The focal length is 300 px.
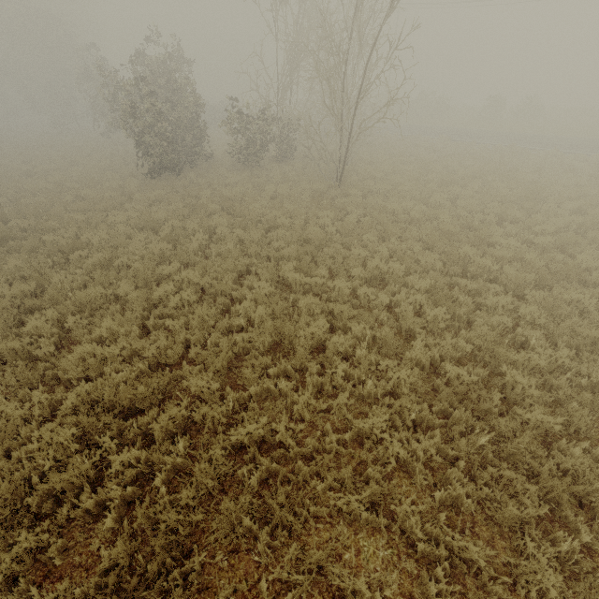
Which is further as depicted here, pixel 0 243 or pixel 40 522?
pixel 0 243

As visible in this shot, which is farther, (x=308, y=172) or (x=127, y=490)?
(x=308, y=172)

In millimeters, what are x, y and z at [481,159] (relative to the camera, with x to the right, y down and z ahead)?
(11548, -8877, 19000)

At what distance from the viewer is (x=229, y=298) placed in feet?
25.8

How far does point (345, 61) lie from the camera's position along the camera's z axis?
1298 cm

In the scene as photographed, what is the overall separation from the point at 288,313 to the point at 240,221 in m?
5.05

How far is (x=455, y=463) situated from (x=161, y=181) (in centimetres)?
1822

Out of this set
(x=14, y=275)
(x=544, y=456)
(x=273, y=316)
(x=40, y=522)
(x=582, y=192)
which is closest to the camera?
(x=40, y=522)

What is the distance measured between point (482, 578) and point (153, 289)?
8.09 meters

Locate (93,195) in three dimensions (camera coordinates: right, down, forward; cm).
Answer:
(-1020, -516, 1480)

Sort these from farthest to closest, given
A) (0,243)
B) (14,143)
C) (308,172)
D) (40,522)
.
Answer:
(14,143) > (308,172) > (0,243) > (40,522)

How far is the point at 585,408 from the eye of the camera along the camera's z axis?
4.75m

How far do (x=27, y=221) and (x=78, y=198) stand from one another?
405 cm

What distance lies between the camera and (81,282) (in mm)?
8719

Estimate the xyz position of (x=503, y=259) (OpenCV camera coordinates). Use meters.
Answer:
(6.09, -1.19, 8.96)

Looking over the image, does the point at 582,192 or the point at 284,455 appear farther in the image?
the point at 582,192

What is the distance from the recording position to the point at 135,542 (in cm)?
362

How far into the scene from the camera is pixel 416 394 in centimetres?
541

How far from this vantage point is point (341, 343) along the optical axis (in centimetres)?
646

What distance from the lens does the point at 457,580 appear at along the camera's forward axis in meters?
3.50

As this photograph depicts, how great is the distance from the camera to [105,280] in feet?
27.5
